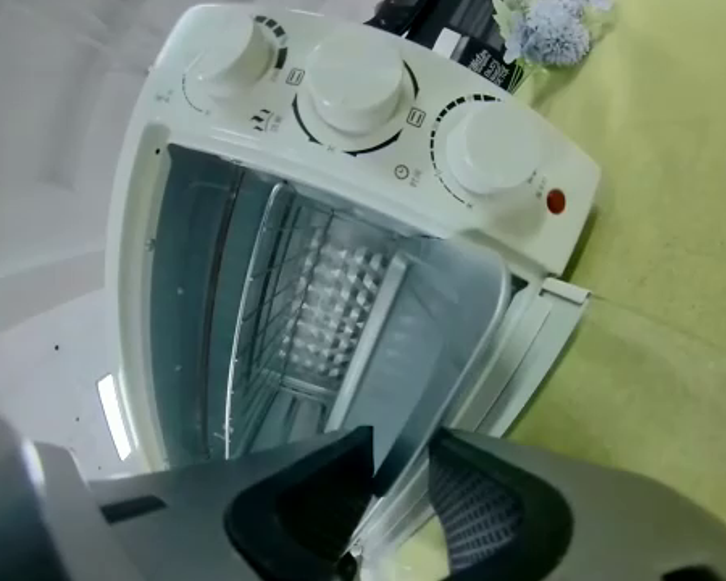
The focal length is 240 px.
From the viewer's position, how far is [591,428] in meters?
0.075

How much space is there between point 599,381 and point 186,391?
303mm

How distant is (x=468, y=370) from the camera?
0.265 ft

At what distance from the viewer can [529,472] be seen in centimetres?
5.0

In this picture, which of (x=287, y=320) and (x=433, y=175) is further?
(x=287, y=320)

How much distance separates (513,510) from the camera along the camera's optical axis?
4.3 cm

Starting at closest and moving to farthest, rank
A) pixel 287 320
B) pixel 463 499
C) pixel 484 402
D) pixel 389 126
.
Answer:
pixel 463 499 → pixel 389 126 → pixel 484 402 → pixel 287 320

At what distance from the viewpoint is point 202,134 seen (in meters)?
0.100

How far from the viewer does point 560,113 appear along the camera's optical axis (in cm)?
17.3

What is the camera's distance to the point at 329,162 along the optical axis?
0.100 metres

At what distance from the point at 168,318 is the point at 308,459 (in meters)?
0.154

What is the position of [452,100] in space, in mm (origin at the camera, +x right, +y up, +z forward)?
(37, 85, 90)

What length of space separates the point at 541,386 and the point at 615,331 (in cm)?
5.4

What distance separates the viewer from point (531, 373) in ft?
0.324

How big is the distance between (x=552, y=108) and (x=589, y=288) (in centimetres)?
22.7

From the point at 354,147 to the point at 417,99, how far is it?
35 mm

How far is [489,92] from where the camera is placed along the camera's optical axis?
0.289 ft

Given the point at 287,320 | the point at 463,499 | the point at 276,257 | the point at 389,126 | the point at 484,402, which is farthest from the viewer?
the point at 287,320

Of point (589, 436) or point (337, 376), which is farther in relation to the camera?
point (337, 376)

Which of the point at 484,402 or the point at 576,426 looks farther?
the point at 484,402

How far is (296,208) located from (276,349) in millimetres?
231

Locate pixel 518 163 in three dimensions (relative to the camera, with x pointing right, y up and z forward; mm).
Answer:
(61, 53, 82)

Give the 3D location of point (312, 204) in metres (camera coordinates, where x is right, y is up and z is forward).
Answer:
(-0.074, 0.123, 0.345)
